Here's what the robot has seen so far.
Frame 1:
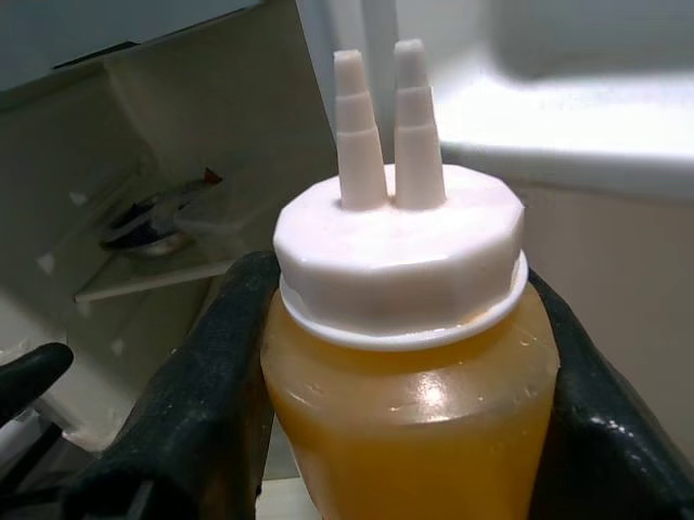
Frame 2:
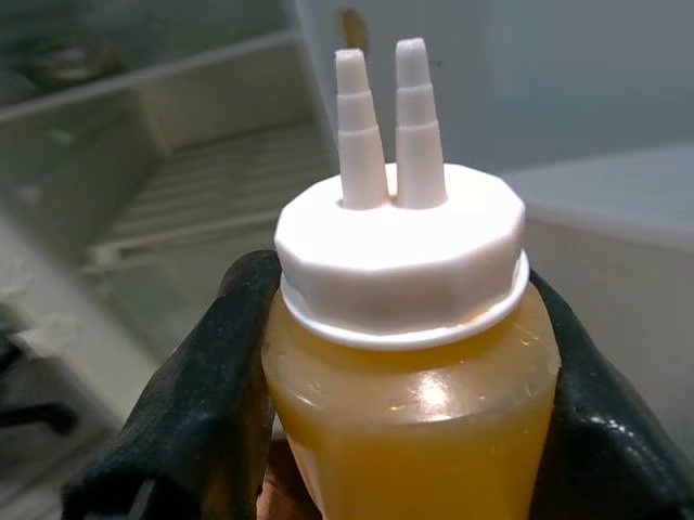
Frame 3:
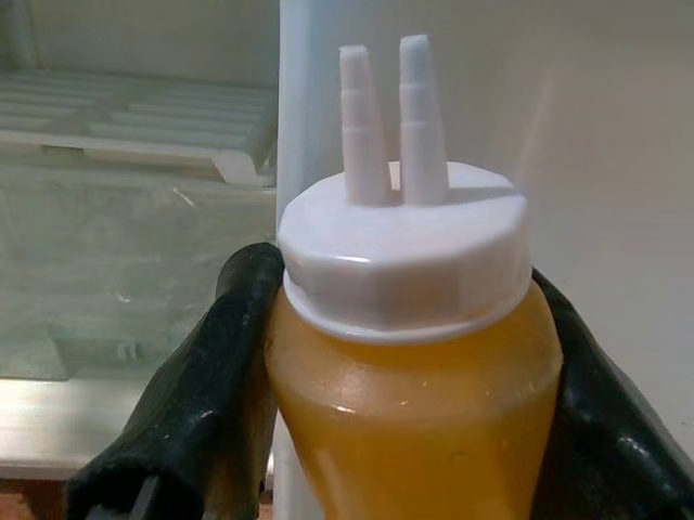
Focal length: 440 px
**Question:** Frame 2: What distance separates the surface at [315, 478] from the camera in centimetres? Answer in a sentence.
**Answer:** The surface at [315, 478] sits about 6.5 cm away.

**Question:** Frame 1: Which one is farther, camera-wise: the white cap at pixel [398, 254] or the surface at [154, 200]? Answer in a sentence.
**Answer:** I'd go with the surface at [154, 200].

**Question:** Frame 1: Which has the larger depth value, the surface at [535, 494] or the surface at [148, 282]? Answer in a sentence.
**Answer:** The surface at [148, 282] is the farther one.

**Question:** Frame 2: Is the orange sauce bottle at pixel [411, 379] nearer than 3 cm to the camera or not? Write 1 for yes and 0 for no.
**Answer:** 0

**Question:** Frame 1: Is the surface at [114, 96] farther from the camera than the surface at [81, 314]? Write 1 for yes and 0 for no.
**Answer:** 1

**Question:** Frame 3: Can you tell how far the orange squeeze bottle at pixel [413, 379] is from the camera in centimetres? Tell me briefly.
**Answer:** Maybe 5.6 cm.

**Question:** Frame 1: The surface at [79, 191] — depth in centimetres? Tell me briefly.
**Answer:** About 50.6 cm.

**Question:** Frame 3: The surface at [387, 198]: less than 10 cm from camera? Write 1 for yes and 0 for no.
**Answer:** 1

